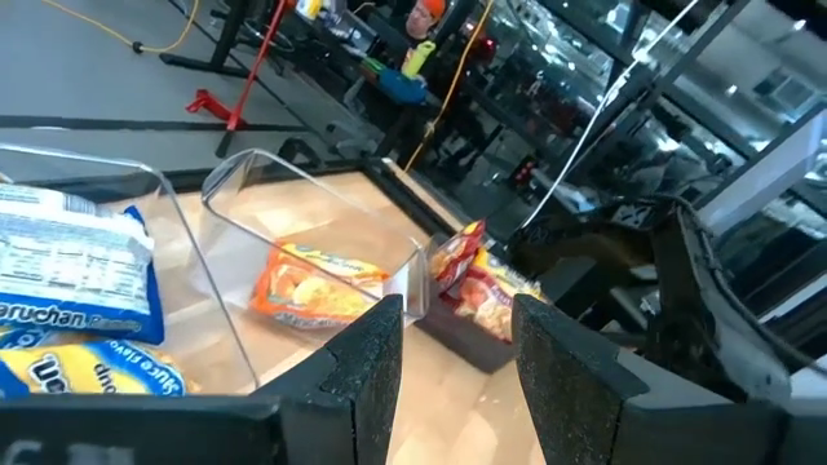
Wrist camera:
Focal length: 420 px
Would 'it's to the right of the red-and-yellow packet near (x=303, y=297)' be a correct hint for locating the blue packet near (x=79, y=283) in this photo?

no

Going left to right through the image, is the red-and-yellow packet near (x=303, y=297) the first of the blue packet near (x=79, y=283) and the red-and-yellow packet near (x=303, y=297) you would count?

no

